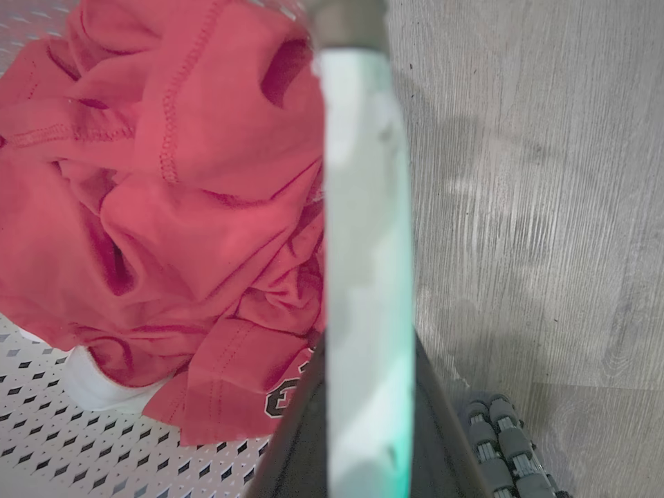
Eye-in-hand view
Going by depth from the camera, is point 114,355 the nearer one relative to point 622,153? Return a boolean. True
whats closer to the camera point 564,373 or point 221,140 Point 221,140
which one is more distant point 223,310 or point 434,235 Point 434,235
Could you work out the distance between point 114,355 and point 622,153? Approximately 0.412 m
camera to point 212,313 distance pls Approximately 0.168 m
distance from point 564,373 to point 212,313? Approximately 0.351 m
How far is point 223,310 away from point 221,140? Approximately 0.084 m
